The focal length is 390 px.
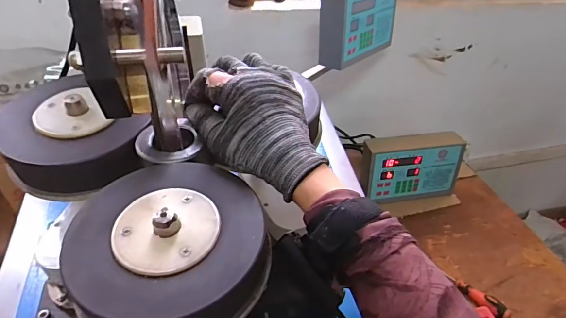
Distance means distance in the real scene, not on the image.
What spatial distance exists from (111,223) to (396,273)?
19.8 cm

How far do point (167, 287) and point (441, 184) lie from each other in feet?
2.52

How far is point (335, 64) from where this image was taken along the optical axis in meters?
0.78

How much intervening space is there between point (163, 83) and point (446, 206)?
0.76 m

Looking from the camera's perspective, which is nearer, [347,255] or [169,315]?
[169,315]

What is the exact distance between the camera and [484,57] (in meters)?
1.01

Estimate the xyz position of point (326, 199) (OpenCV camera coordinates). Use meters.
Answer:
(0.033, 0.030, 0.280)

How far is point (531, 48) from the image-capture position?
1006 millimetres

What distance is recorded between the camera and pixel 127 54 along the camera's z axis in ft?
0.99

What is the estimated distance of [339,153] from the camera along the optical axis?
2.209 feet

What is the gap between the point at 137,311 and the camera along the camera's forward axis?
0.777ft

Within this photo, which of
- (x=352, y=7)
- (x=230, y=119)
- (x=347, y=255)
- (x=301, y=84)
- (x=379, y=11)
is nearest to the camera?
(x=347, y=255)

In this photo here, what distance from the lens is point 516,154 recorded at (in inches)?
46.80

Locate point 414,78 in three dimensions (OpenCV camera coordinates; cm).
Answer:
(37.5, -22.8, 107.3)

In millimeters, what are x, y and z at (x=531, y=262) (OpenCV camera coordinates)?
(511, 213, 743)

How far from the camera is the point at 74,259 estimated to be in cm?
25.8

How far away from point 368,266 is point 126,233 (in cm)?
16.6

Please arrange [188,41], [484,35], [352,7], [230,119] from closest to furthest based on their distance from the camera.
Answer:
[230,119], [188,41], [352,7], [484,35]

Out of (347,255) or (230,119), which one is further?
(230,119)

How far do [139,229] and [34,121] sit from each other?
17.0 cm

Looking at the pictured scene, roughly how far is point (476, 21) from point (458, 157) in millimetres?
381

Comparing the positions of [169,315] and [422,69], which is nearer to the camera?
[169,315]

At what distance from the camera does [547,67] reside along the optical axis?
40.28 inches
